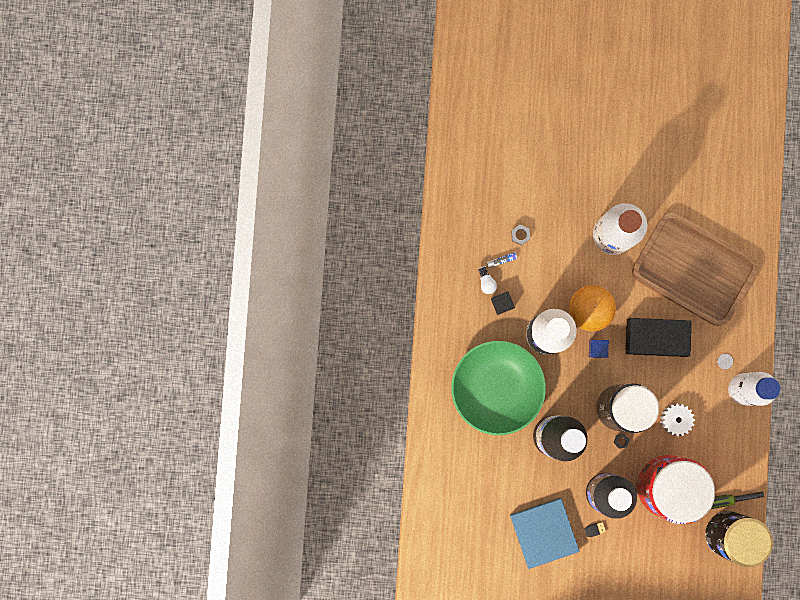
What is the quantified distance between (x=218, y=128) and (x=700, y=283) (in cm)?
126.6

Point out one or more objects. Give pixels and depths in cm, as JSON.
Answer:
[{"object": "cube", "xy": [502, 303], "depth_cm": 196.2}, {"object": "bulb", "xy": [487, 281], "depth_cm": 196.9}]

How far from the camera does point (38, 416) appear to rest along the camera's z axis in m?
2.848

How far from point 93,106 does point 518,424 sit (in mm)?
1379

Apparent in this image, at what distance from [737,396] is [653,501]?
20.2 cm

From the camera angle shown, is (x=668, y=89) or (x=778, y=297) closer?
(x=668, y=89)

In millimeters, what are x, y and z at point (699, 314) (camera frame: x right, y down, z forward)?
(431, 21, 1973)

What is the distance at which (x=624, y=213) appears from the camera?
1.847m

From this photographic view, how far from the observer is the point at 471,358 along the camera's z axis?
6.437 feet

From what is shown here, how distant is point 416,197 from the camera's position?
2.881m

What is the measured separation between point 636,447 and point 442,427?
0.921ft

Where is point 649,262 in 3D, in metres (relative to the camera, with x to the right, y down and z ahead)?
(0.362, -0.054, 1.989)

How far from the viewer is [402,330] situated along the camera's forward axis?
9.385 ft

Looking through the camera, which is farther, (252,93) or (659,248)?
(659,248)

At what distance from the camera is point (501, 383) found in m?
1.975

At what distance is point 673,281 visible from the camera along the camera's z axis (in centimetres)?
198.7

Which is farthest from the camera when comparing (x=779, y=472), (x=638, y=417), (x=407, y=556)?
(x=779, y=472)

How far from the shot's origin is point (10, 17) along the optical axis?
290.9 cm
